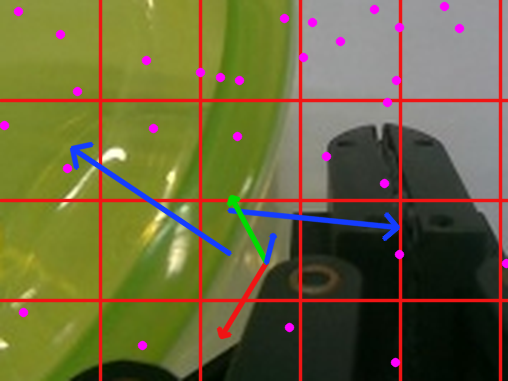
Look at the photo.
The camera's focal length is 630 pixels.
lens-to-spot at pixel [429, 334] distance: 7.6 cm
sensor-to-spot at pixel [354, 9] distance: 15.0 cm
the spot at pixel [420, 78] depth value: 14.1 cm
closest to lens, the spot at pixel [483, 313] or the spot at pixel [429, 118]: the spot at pixel [483, 313]
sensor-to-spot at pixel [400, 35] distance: 14.5 cm
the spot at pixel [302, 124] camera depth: 15.0 cm
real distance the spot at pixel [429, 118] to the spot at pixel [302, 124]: 3.0 cm
